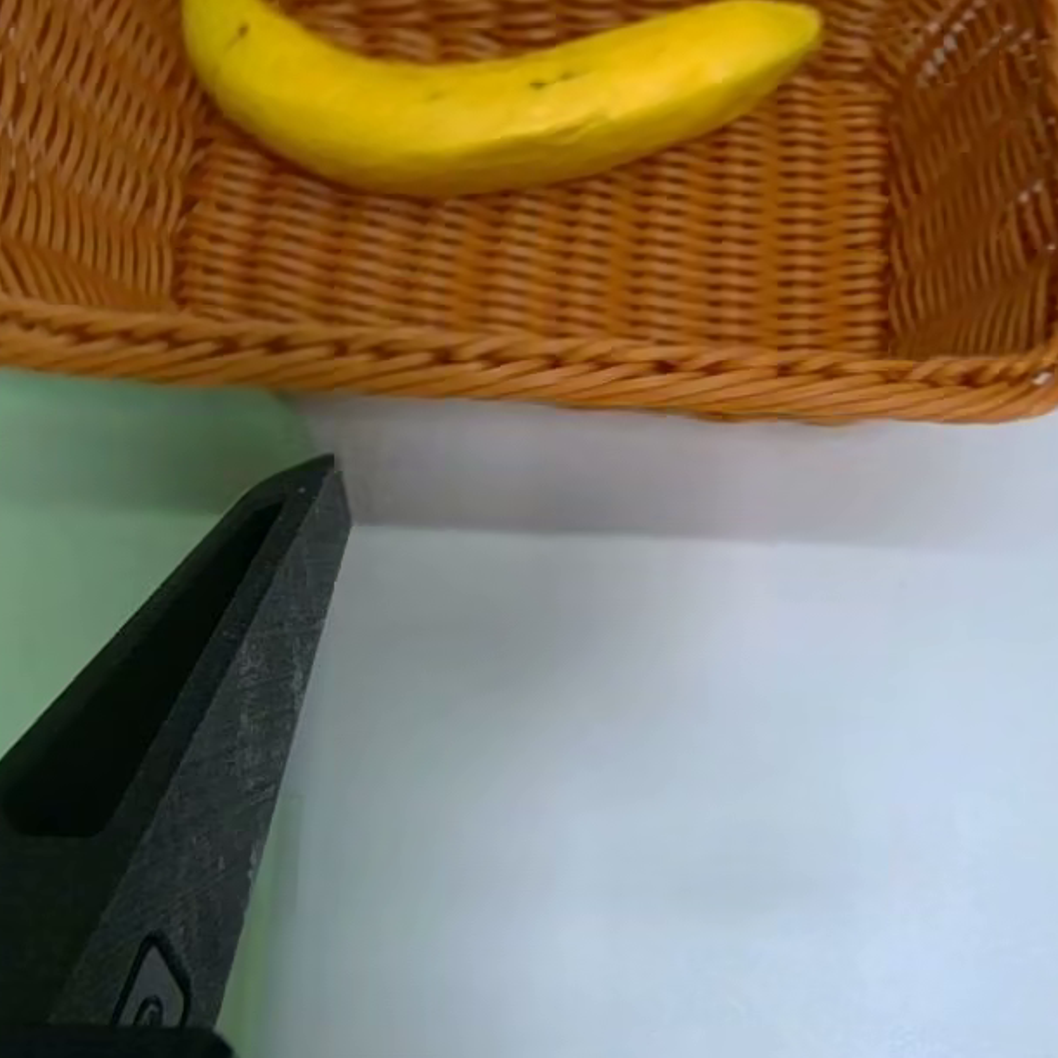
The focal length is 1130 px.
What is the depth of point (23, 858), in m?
0.071
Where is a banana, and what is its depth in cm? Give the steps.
Pixel: (508, 122)
Edges: (186, 41), (735, 118)
Size in pixels = sqrt((735 - 186)**2 + (118 - 41)**2) = 554 px
True size ~ 16.7 cm
Distance from the camera = focal length * true size / size in pixels = 1130 * 16.7 / 554 = 34.1 cm
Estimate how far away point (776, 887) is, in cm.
32.0
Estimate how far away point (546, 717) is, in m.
0.328
